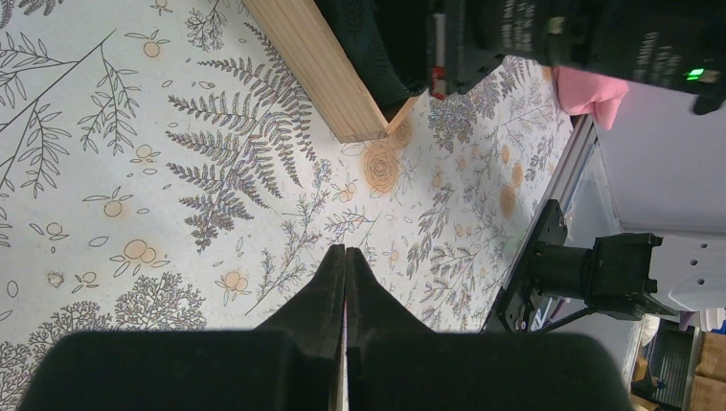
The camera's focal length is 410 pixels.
The spot at pixel <684, 245> — depth (inches)? Roughly is fine. Leave out the unit. -> 16
Tell me the distance between the camera and the spot at pixel <47, 74>. (in inches) Roughly is fine. Leave out the unit. -> 7
Please compare the spot at pixel <336, 7> and the spot at pixel <46, 89> and say which is nearer to the camera. -> spot at pixel <46, 89>
Under 12 inches from the camera, the spot at pixel <547, 307>? True or false? -> False.
Between the spot at pixel <476, 24> and the spot at pixel <187, 85>, what's closest to the camera? -> spot at pixel <476, 24>
How far off is the spot at pixel <336, 7> from the spot at pixel <476, 24> (inches)? Roughly is fine. Leave out the unit. -> 3
Find the real distance, not the image one, between the spot at pixel <46, 89> and the spot at pixel <684, 245>. (in inches) Roughly is fine. Leave out the unit. -> 20
